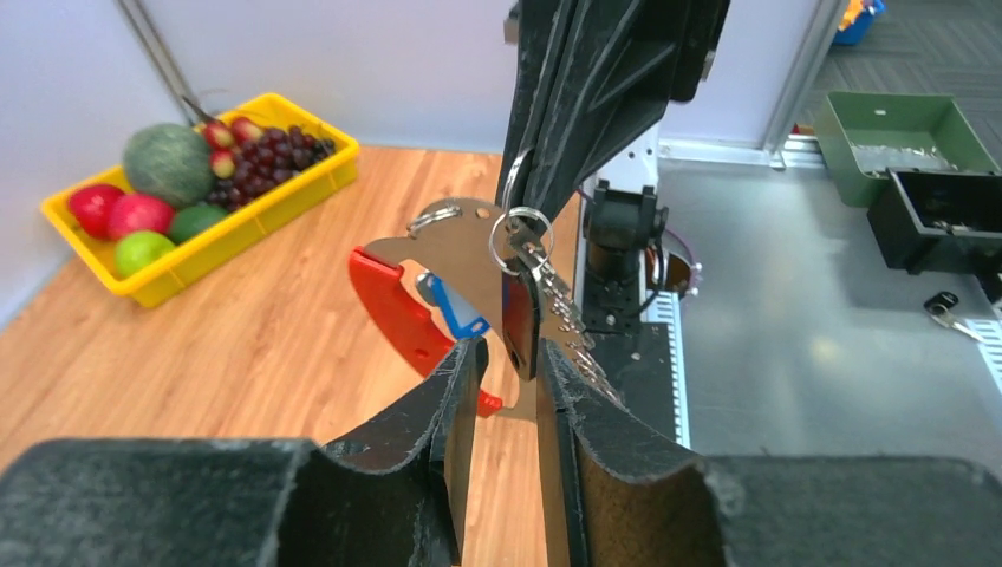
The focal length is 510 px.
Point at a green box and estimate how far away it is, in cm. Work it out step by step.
Position in the image: (878, 130)
Edges: (824, 156), (964, 117)
Size in pixels = √((964 - 824)² + (156 - 117)²) = 145 px
True size ≈ 21.4 cm
Depth = focal length × true size / size in pixels = 510 × 21.4 / 145 = 75.3 cm
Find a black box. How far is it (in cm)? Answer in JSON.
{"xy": [955, 200], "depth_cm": 67.5}
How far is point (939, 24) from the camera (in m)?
2.884
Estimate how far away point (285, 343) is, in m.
0.614
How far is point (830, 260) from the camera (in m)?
0.675
